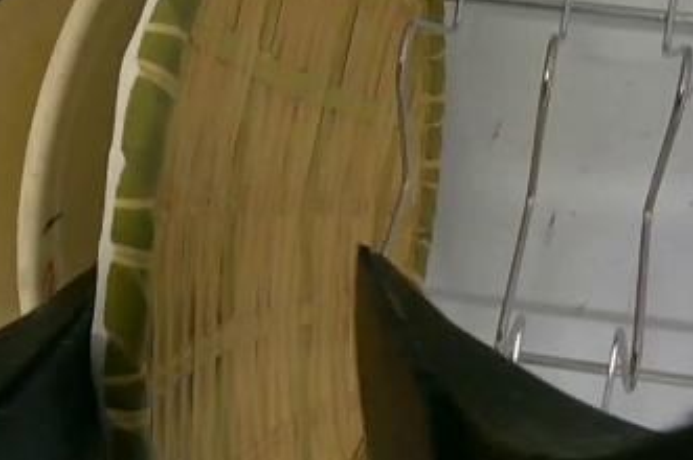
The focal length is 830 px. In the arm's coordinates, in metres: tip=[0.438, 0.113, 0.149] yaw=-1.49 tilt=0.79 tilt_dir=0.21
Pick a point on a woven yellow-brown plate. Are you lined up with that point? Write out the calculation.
Woven yellow-brown plate: at (254, 162)
Going straight down, the gripper lands at: (245, 271)
Gap right in the image ≈ 0.001 m
Gap up in the image ≈ 0.019 m
Image right, in the arm's axes = (cos(yaw), sin(yaw)) = (cos(-1.49), sin(-1.49)) = (0.081, -0.997)
Image up, in the arm's axes = (-sin(yaw), cos(yaw)) = (0.997, 0.081)
Move = gap right * image right + gap up * image up = 0.001 * (0.081, -0.997) + 0.019 * (0.997, 0.081) = (0.019, 0.001) m
Goal = tip + move = (0.438, 0.113) + (0.019, 0.001) = (0.457, 0.114) m
Distance to move = sqrt(0.019^2 + 0.001^2) = 0.019 m
Lined up (within 0.02 m)? 0.019 < 0.02, so yes
